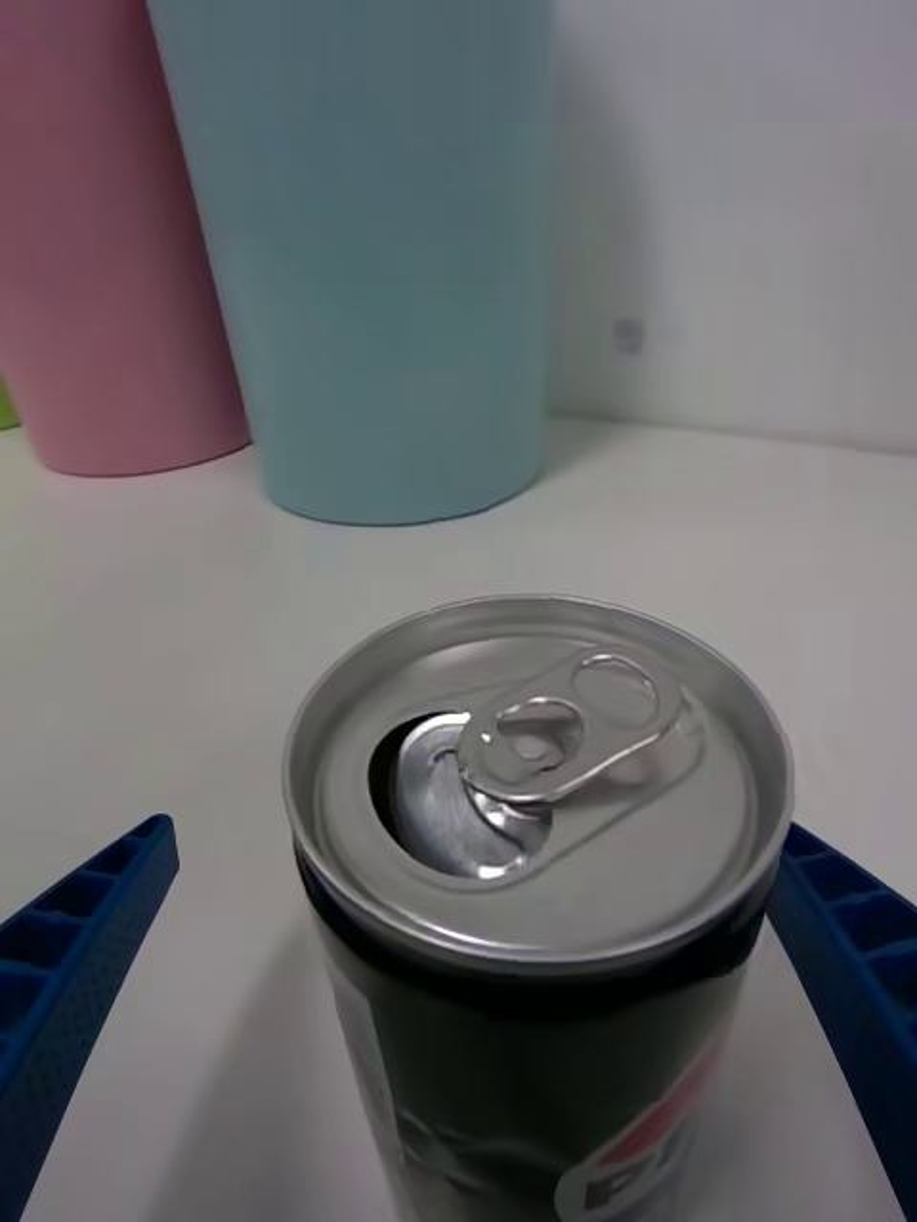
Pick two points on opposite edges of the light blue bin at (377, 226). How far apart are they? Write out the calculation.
Actual size ≈ 13.8 cm
Opposite edges: (213, 261), (545, 261)
Size in pixels = 545 - 213 = 332 px
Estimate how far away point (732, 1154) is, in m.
0.13
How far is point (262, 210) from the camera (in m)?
0.27
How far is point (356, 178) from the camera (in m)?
0.26
